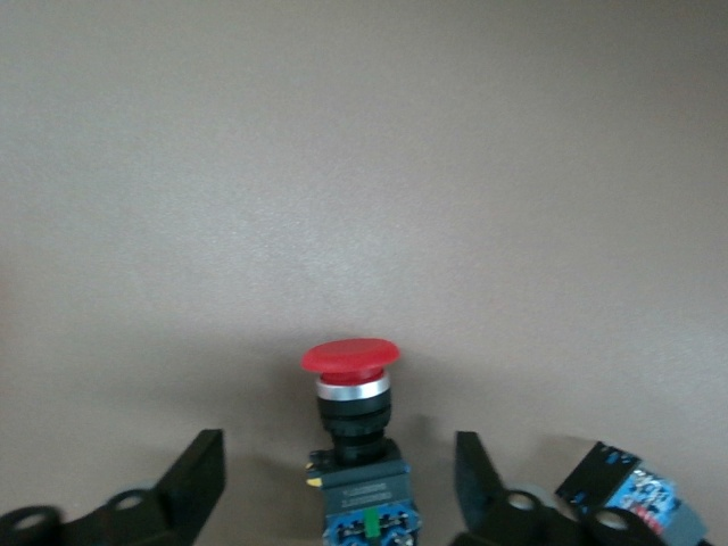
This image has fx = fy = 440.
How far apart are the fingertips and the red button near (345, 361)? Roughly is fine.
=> Around 3 centimeters to the red button near (345, 361).
